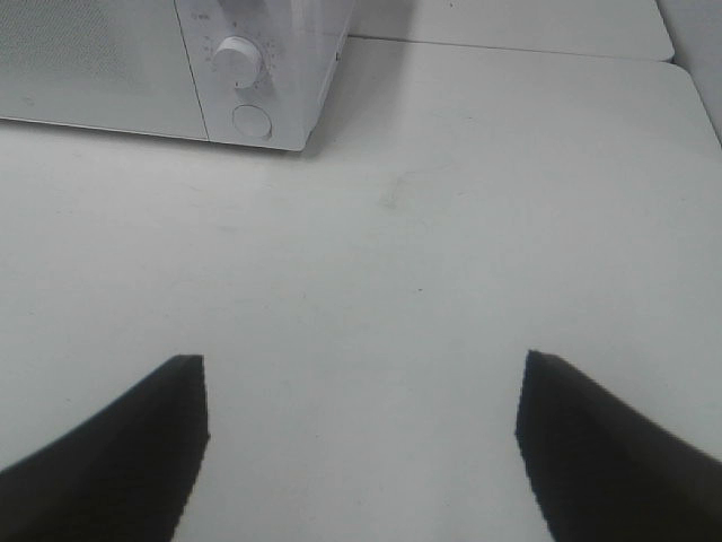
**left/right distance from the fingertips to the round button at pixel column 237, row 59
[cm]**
left: 8.9

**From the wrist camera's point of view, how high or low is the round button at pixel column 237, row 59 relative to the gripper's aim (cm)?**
up: 5.3

